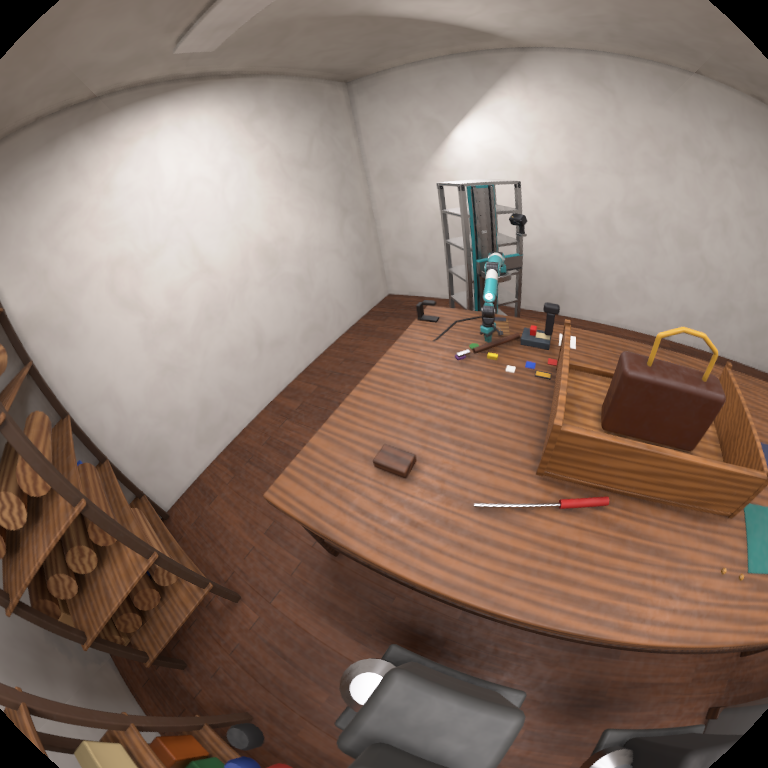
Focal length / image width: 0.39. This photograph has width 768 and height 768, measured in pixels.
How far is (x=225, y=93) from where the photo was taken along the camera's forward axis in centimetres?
146.7

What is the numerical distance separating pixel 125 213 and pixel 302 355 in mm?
2280

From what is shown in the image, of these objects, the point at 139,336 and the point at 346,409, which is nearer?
the point at 346,409

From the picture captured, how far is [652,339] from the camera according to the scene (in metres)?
2.599

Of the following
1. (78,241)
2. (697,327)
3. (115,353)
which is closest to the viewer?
(78,241)

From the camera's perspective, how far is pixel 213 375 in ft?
7.592

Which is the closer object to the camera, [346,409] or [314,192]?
[346,409]

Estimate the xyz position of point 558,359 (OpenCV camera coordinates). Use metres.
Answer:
(0.909, -0.128, 1.397)

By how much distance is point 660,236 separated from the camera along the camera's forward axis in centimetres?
196.6

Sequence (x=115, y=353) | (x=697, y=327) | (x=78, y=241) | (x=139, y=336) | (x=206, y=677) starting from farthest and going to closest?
1. (x=697, y=327)
2. (x=139, y=336)
3. (x=115, y=353)
4. (x=78, y=241)
5. (x=206, y=677)

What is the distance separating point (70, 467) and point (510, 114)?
434.3 centimetres

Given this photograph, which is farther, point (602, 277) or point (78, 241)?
point (602, 277)

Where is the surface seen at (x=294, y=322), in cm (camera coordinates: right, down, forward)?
(-92.9, -63.8, 300.9)

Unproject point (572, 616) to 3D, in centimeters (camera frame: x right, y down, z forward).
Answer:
(57.7, 71.1, 60.4)

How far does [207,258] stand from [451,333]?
1968 millimetres

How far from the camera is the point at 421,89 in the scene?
7.300 feet

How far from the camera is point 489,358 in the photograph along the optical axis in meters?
1.612

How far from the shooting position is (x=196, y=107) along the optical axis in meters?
1.344

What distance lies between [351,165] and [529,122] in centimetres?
215.3

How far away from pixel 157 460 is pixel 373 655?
2.116 metres

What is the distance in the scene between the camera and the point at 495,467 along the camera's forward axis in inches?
43.38

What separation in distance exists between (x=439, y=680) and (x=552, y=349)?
66.09 inches

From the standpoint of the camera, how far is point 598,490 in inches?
35.56
